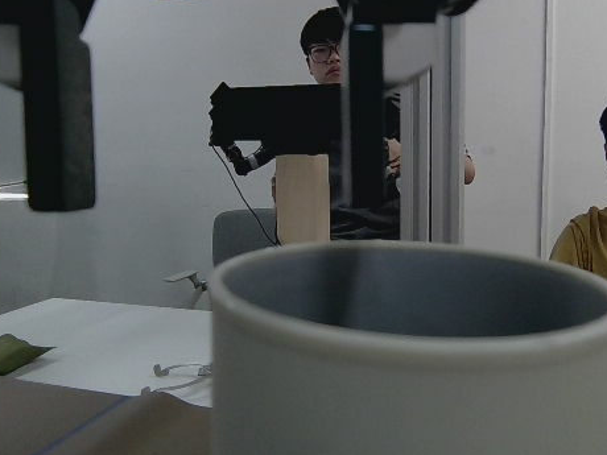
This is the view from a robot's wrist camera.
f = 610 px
Does the spot at pixel column 312, row 147 lie farther from the camera than the spot at pixel column 317, row 401? Answer in JSON.
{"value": true}
Does the spot at pixel column 75, row 435 lie farther from the camera than the spot at pixel column 541, row 439? Answer in JSON.
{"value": true}
Does the spot at pixel column 277, row 96 lie farther from the camera than the spot at pixel column 540, row 145? Answer in JSON.
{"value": false}
The spot at pixel column 499, row 216: less than 100 centimetres from camera? Answer in JSON.
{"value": false}
